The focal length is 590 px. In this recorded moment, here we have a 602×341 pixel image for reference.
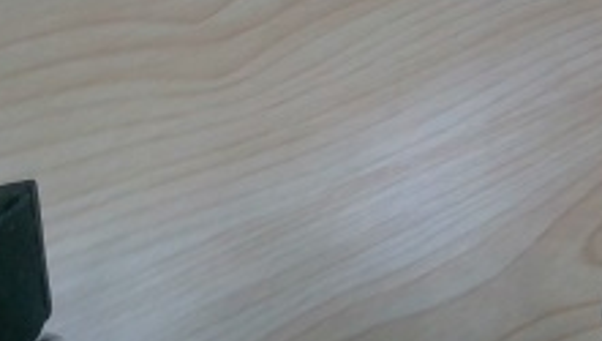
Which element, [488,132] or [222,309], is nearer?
[222,309]

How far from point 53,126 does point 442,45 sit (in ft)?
0.388

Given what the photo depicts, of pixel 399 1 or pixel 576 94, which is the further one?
pixel 399 1

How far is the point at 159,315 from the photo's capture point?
0.127m

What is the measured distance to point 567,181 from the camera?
0.159 m

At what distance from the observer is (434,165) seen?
6.25 inches

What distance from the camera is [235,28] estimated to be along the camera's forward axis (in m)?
0.185

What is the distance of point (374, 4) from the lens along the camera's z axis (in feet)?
0.650

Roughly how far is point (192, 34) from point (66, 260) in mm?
82

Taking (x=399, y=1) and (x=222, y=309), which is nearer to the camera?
(x=222, y=309)

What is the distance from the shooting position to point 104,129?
157 mm

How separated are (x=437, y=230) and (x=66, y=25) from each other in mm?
125

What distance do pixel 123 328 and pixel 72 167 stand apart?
0.154ft

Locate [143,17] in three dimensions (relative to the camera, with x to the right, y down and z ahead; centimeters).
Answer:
(-5.0, -4.8, 18.5)

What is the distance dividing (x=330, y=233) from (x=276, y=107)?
4.3cm

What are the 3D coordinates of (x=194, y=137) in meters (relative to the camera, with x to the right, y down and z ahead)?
(-0.029, -0.009, 0.157)

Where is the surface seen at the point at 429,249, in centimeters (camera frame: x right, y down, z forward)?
(3.0, 1.9, 14.3)

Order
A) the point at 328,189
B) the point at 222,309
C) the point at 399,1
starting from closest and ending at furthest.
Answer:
the point at 222,309 < the point at 328,189 < the point at 399,1

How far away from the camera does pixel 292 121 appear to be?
16.4 centimetres

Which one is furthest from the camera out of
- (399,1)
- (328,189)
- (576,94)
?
(399,1)

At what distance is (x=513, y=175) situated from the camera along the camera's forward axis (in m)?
0.159

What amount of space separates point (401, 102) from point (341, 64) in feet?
0.073

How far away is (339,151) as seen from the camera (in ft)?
0.522
